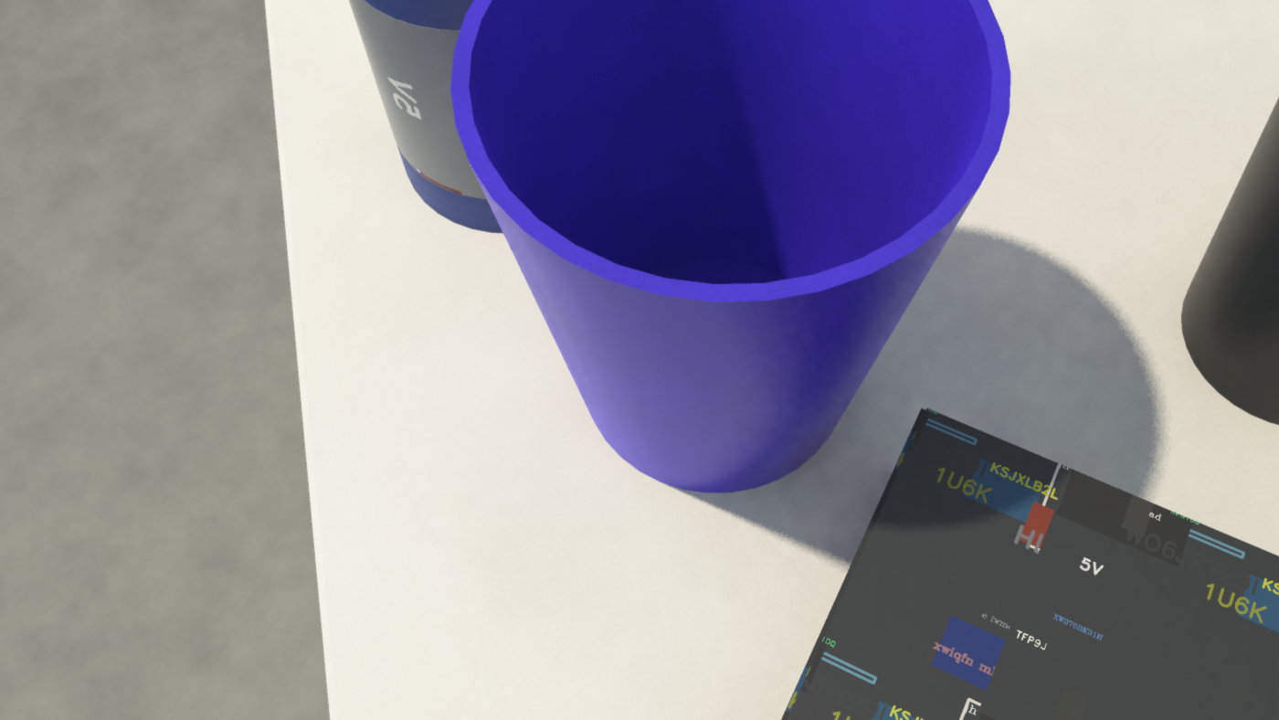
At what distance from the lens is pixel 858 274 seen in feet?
0.59

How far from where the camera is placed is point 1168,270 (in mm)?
305

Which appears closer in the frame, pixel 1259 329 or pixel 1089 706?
pixel 1089 706

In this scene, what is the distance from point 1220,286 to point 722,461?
4.59 inches

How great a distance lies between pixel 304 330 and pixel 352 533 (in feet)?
0.18

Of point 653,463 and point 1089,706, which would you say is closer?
point 1089,706

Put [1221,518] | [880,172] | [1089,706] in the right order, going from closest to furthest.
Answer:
[1089,706] → [880,172] → [1221,518]

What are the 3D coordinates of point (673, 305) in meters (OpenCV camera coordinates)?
(0.005, -0.008, 0.184)

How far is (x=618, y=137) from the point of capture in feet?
0.86

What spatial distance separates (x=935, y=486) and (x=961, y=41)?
8.6 centimetres

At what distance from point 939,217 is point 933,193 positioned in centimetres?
4.1

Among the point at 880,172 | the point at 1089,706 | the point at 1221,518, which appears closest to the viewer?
the point at 1089,706

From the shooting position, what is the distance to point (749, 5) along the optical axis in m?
0.24

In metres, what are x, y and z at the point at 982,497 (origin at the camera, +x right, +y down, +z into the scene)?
(0.067, 0.027, 0.243)

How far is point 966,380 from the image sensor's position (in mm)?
293

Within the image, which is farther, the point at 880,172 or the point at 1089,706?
the point at 880,172

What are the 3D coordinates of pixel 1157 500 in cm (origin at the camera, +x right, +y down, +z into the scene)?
(11.6, 3.1, 27.7)

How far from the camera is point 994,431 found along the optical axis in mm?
286

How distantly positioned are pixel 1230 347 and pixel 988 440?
0.07 metres

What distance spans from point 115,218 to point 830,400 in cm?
96.8

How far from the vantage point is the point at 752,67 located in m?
0.26

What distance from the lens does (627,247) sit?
29.1 cm

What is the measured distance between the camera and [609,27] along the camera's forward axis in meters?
0.24
